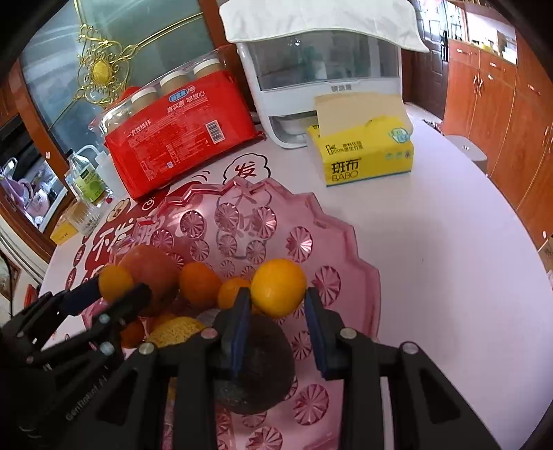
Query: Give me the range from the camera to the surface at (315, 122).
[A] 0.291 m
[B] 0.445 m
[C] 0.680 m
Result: A
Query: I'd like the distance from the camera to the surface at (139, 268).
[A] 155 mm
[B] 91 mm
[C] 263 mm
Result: A
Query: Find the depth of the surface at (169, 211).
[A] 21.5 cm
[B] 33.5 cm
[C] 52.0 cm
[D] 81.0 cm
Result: A
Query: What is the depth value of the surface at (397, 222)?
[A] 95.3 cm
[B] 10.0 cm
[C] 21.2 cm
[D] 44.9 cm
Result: C
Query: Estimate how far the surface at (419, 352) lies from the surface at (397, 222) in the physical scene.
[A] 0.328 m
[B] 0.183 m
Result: B
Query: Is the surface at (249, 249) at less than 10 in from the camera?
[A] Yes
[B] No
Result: A
